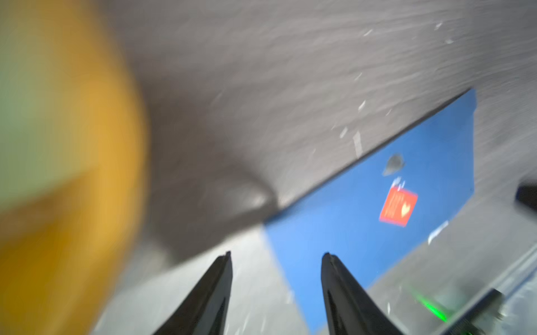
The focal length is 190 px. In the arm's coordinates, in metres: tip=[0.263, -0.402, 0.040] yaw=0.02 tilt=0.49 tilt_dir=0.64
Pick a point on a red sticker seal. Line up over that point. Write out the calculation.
Red sticker seal: at (400, 204)
Where the gripper would land: (257, 242)
Error right in the image: about 0.126 m
Error up in the image: about 0.003 m
Image right, in the arm's axes = (cos(yaw), sin(yaw)) = (cos(0.02), sin(0.02)) = (1.000, 0.020)
Image up, in the arm's axes = (-sin(yaw), cos(yaw)) = (-0.020, 1.000)
Move = error right * image right + error up * image up = 0.126 * (1.000, 0.020) + 0.003 * (-0.020, 1.000) = (0.126, 0.006) m
Goal = tip + move = (0.263, -0.402) + (0.126, 0.006) = (0.389, -0.396) m
Distance to move = sqrt(0.126^2 + 0.006^2) = 0.126 m
Lined up before moving (within 0.02 m)? 0.126 >= 0.02, so no
